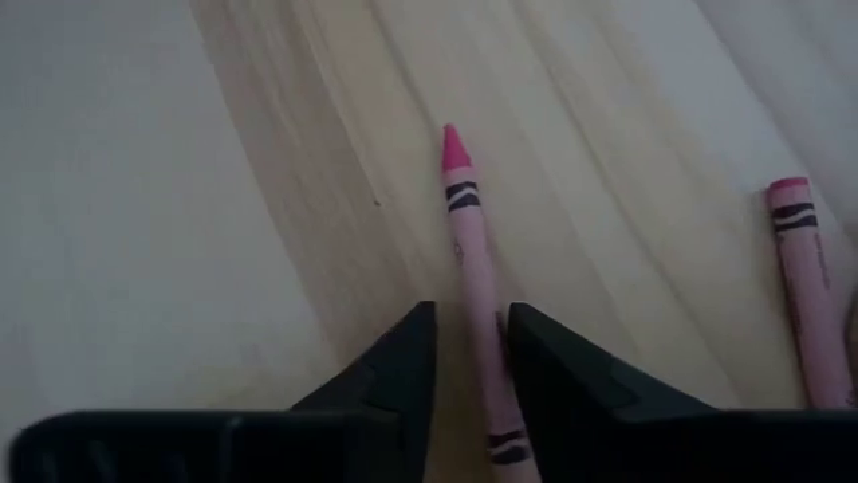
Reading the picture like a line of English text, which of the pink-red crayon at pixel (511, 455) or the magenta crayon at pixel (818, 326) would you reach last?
the magenta crayon
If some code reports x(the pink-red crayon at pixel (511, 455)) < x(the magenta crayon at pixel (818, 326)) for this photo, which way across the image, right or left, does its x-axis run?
right
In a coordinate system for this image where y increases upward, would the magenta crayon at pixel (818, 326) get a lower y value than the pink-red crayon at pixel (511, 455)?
no
